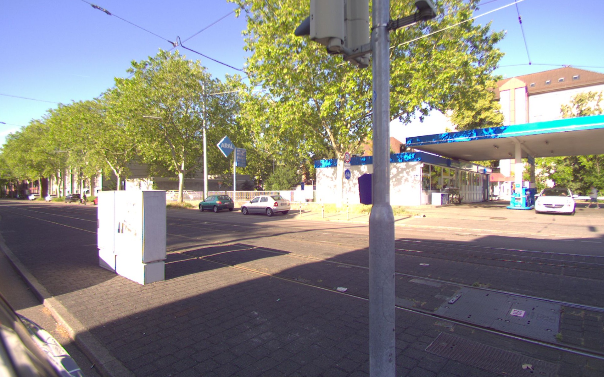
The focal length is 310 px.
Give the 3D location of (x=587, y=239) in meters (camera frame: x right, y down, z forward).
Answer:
(9.00, 1.56, 9.72)

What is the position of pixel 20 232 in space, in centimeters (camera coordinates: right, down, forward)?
(-1054, 167, 1195)

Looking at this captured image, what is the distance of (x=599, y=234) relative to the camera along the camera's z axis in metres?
10.8

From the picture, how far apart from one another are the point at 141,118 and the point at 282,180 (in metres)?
14.5

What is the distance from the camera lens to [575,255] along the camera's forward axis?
6.53 meters

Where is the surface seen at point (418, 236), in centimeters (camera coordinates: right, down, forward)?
(384, 151, 994)

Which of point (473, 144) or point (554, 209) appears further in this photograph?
point (473, 144)

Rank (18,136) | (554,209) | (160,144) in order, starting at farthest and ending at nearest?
(18,136) → (160,144) → (554,209)

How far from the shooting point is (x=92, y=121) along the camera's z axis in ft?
128

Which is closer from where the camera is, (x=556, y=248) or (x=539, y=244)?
(x=556, y=248)

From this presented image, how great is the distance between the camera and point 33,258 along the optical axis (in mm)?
6839

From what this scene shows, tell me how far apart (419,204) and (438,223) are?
8.05 m

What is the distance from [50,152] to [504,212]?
211 feet

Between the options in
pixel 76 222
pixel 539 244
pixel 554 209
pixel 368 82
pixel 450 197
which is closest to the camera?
pixel 368 82

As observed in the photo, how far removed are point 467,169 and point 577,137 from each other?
12474 mm

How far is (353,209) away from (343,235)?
10659 mm

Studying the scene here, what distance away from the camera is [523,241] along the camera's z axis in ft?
29.1

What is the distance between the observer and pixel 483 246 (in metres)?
7.80

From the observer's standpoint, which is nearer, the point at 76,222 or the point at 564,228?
the point at 564,228

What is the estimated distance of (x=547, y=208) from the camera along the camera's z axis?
17006mm

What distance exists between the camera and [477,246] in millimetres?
7740

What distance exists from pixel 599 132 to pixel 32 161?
76.0 meters

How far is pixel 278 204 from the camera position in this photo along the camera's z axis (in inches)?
832
